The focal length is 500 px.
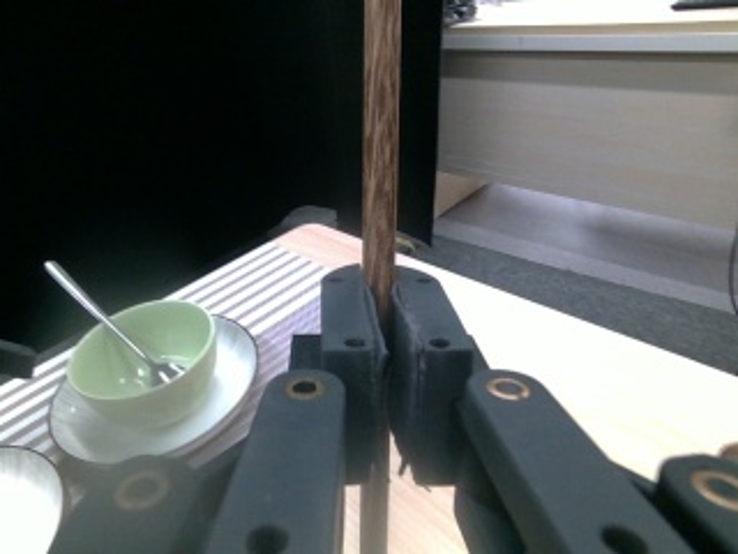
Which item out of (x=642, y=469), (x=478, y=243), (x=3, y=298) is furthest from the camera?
(x=478, y=243)

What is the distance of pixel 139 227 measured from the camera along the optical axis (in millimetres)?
1457

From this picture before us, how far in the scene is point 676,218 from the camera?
4.669 ft

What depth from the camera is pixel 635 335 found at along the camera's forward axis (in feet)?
4.648

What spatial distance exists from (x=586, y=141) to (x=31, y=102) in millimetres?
1478

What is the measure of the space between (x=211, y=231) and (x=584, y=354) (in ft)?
4.725

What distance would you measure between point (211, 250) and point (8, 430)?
4.290 ft

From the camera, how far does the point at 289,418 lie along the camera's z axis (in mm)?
64

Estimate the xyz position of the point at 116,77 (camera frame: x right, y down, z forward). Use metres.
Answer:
(-0.667, -0.527, 1.267)

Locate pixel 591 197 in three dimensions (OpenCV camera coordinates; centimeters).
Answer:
(66.7, -24.0, 156.1)

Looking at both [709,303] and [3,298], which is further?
[709,303]

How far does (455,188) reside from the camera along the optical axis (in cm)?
212.9

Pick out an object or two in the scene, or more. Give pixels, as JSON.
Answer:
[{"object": "chopstick", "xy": [379, 139]}]

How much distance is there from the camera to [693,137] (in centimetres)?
130.0

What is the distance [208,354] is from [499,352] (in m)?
0.255

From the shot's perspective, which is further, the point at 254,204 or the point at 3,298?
the point at 254,204

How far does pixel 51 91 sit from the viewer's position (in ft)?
3.791

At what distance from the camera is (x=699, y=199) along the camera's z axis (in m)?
1.357
